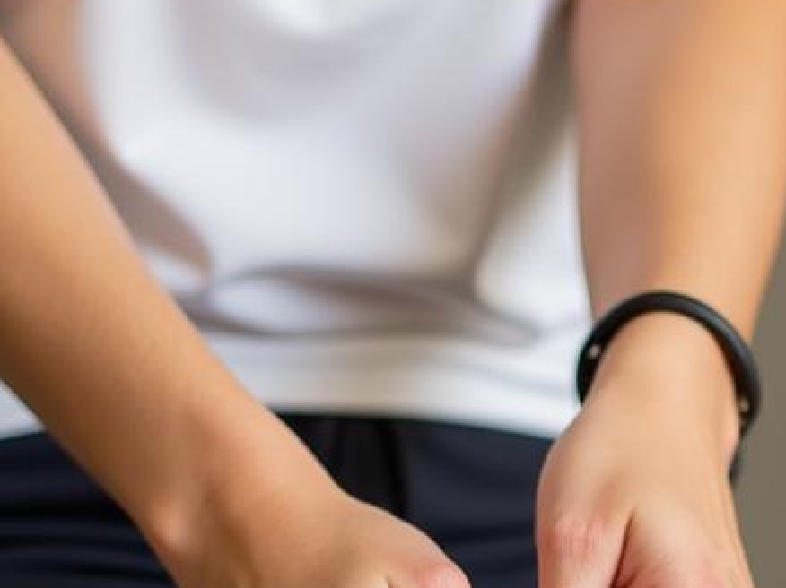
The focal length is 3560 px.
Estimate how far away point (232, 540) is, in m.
1.030
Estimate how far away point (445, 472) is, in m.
1.214
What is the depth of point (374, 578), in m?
0.992
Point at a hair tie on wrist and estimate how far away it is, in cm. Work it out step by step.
Position in the image: (691, 311)
Endpoints: (600, 318), (761, 386)
Size in the image = √((761 − 600)² + (386 − 318)²) = 175 px
Actual size ≈ 5.6 cm
Depth = focal length × actual size / size in the image = 3560 × 5.6 / 175 = 113.9 cm
